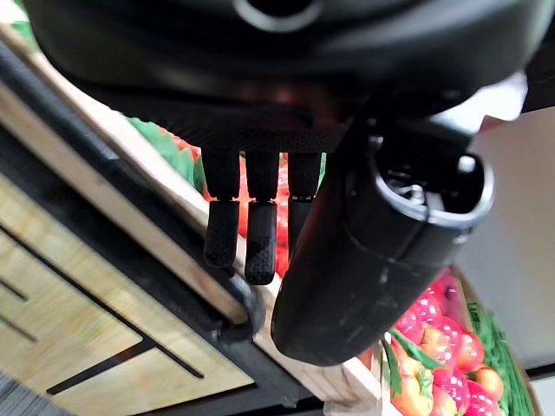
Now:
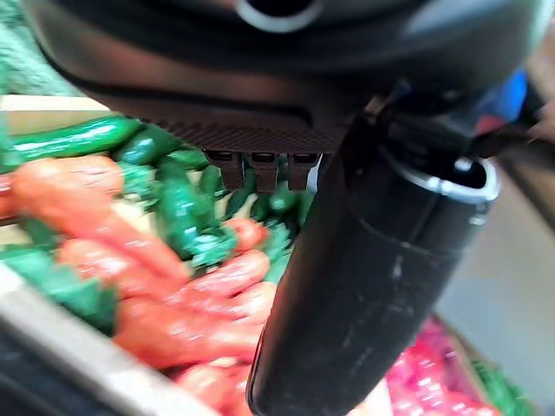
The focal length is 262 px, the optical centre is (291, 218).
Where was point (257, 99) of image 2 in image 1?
on the gripper
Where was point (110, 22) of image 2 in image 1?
on the gripper
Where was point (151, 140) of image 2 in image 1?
hidden
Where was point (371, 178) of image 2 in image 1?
on the gripper
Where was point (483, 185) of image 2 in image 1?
on the gripper
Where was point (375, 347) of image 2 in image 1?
on the gripper
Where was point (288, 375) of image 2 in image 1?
on the gripper
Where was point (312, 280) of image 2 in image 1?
on the gripper
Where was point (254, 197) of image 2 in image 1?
hidden
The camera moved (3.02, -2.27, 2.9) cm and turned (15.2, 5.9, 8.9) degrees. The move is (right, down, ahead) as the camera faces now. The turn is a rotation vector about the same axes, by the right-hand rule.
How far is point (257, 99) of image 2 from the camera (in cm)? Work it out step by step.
Same point in image 1: it moves with the camera, so can't triangulate
Depth: about 5.3 cm
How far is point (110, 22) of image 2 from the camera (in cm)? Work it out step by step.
Same point in image 1: it moves with the camera, so can't triangulate
Depth: about 4.1 cm
